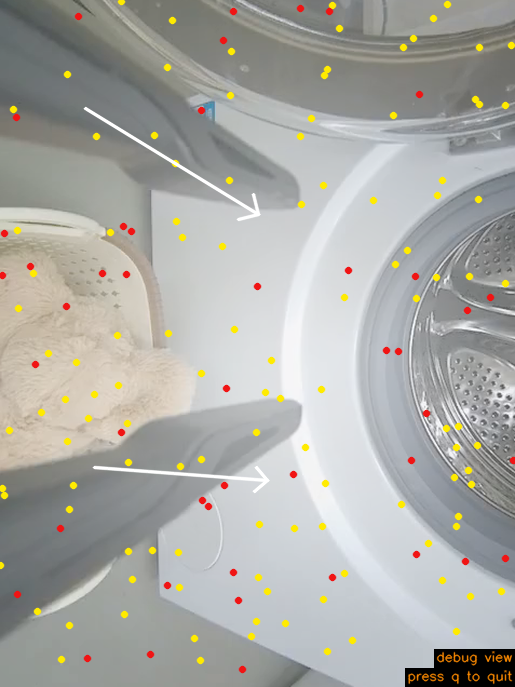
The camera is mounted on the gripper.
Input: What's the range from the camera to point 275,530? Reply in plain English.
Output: 55.2 centimeters.
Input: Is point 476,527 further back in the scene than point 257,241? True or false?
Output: False.
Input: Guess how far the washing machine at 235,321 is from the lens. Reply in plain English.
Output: 57.0 centimeters from the camera.
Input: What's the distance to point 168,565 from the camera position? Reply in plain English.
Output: About 67.1 centimeters from the camera.
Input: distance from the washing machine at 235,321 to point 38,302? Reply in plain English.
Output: My estimate is 19.4 centimeters.
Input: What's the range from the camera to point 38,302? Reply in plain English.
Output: It's 46.3 centimeters away.
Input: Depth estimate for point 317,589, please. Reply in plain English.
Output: Close to 52.2 centimeters.
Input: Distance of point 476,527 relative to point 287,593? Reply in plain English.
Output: approx 21.4 centimeters
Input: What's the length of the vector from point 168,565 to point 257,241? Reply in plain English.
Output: Approximately 41.2 centimeters.
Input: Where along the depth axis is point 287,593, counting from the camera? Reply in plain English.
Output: About 54.8 centimeters from the camera.
